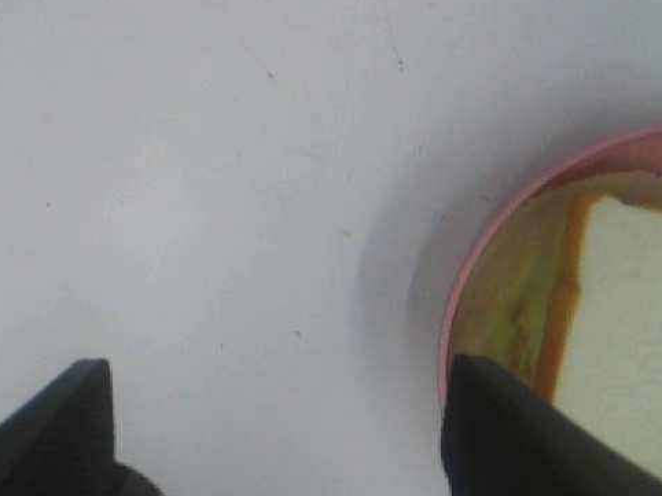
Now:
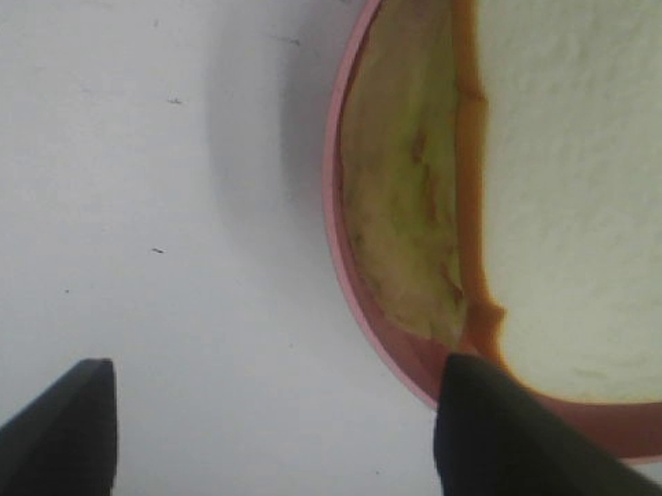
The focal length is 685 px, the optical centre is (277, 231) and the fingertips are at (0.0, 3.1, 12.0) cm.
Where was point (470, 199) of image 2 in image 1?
[552, 354]
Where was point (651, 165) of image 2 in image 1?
out of view
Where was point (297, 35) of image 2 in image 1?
[444, 212]
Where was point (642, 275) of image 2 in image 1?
out of view
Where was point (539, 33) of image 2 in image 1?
[624, 256]
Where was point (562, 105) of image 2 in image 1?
[631, 307]
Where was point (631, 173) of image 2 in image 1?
out of view
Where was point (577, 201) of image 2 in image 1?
[629, 376]
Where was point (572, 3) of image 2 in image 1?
[650, 243]
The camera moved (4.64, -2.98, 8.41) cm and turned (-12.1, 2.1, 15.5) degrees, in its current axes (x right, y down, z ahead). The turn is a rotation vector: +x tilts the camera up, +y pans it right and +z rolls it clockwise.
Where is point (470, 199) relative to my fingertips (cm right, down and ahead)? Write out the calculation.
In image 1: (552, 354)
Lens distortion: small
With the camera's turn undone = (552, 354) rotated by (12.1, -2.1, -15.5) degrees = (525, 136)
Disparity in y = 136 - 199 = -63 px
Pixels from centre = 136 - 231 = -95 px
Depth = (focal length · move down - pixels from centre · move ahead) / disparity = (685 · (-2.98) - (-95) · 8.41) / (-63) = (-2041.3 - (-798.95)) / (-63) = -1242.35 / (-63) = 19.7 cm
Right of the camera = (x - centre x) · depth / focal length = (470 - 277) · 19.7 / 685 = 5.6 cm
Down from the camera = (y - centre y) · depth / focal length = (199 - 231) · 19.7 / 685 = -0.9 cm
Offset = (right, down, depth) - fingertips = (5.6, -0.9, 19.7) - (0.0, 3.1, 12.0) = (5.6, -4.0, 7.7) cm
Between the fingers? no
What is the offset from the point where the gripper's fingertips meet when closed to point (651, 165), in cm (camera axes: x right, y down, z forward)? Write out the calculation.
In image 1: out of view, so can't triangulate
Estimated depth ≈ 19.1 cm
Right of the camera = (x - centre x) · depth / focal length = (651 - 277) · 19.1 / 685 = 10.4 cm
Down from the camera = (y - centre y) · depth / focal length = (165 - 231) · 19.1 / 685 = -1.8 cm
Offset = (right, down, depth) - fingertips = (10.4, -1.8, 19.1) - (0.0, 3.1, 12.0) = (10.4, -4.9, 7.1) cm
Between the fingers? no
